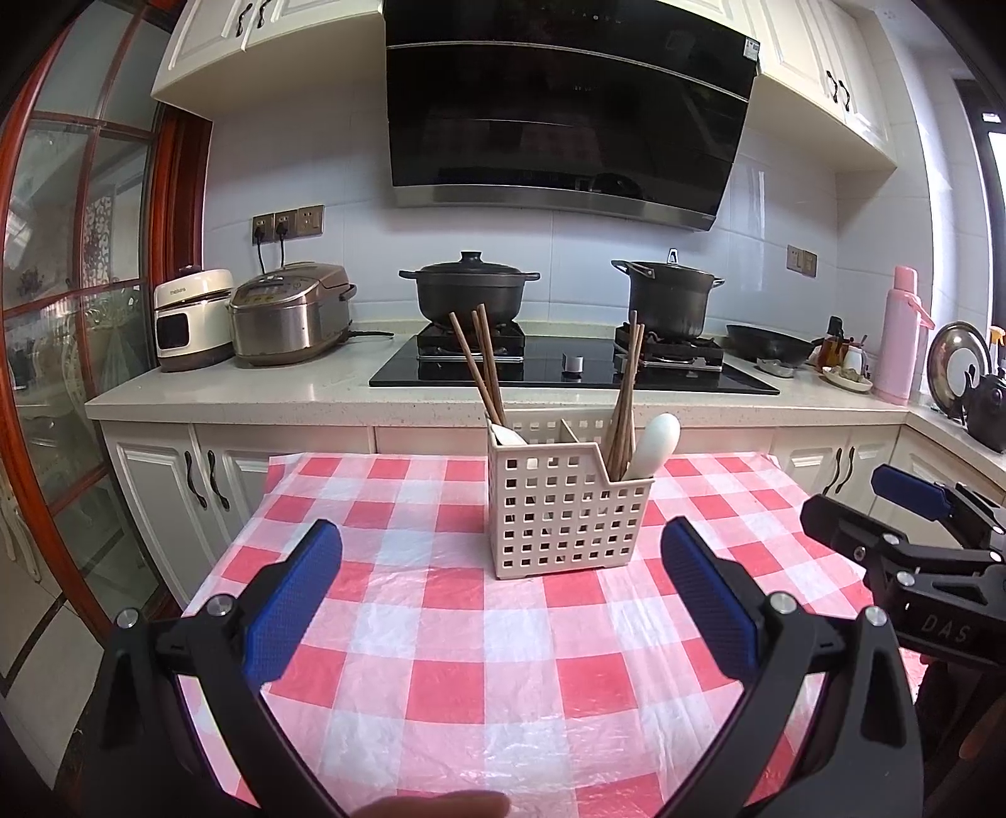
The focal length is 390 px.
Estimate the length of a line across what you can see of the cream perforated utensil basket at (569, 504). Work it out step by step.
Real span: about 16.1 cm
Edge pixels: (568, 409), (572, 570)
Apparent span = sqrt((572 - 568)^2 + (570 - 409)^2) = 161 px
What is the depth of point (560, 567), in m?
0.358
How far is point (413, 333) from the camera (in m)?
1.091
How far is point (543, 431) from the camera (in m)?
0.386
